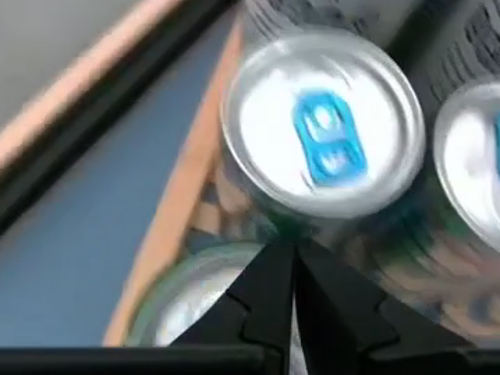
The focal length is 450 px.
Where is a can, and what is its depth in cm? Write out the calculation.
Location: (321, 113)
Edge pixels: (259, 50), (376, 211)
Size in the image = √((376 − 259)² + (211 − 50)²) = 199 px
Actual size ≈ 5.3 cm
Depth = focal length × actual size / size in the image = 450 × 5.3 / 199 = 12.0 cm
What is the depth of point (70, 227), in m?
0.24
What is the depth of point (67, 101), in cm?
24.7
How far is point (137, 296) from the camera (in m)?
0.22
